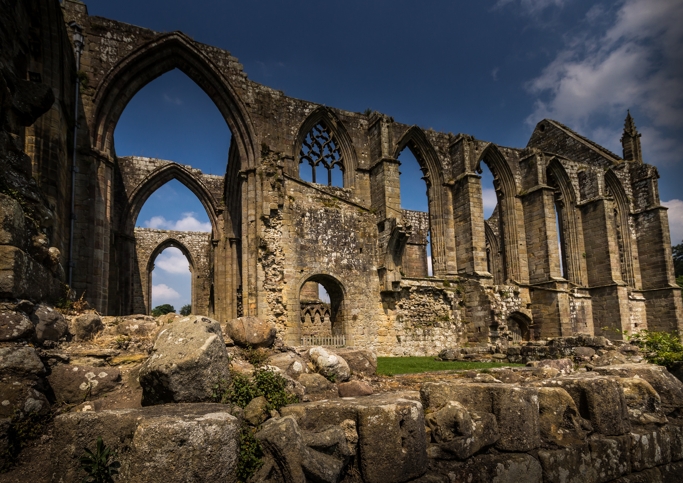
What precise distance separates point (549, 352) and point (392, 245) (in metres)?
5.70

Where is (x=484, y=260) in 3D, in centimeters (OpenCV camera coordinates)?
(542, 70, 1641)

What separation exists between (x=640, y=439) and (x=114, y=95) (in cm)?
1377

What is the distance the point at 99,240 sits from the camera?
1124cm

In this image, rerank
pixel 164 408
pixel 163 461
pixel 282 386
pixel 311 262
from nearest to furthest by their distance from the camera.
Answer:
pixel 163 461 → pixel 164 408 → pixel 282 386 → pixel 311 262

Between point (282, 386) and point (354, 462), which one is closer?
point (354, 462)

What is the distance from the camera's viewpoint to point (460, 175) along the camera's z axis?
56.0ft

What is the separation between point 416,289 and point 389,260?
162 centimetres

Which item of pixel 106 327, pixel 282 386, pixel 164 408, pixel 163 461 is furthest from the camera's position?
pixel 106 327

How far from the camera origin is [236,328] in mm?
4934

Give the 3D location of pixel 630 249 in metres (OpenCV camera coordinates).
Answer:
(15.04, 0.43, 22.52)

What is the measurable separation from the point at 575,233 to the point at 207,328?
2087cm

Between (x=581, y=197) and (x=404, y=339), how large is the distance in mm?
12423

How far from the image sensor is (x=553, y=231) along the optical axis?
59.6 feet

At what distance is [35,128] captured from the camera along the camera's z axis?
8.45m

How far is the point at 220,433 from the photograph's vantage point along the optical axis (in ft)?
8.52

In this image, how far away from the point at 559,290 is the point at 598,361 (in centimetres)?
1065

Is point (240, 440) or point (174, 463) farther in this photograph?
point (240, 440)

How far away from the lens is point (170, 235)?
26422 millimetres

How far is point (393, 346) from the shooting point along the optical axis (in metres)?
14.3

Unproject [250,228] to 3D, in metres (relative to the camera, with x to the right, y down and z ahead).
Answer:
(-2.83, -0.41, 13.51)

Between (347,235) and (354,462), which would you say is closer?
(354,462)

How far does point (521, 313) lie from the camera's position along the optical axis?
17.3 meters
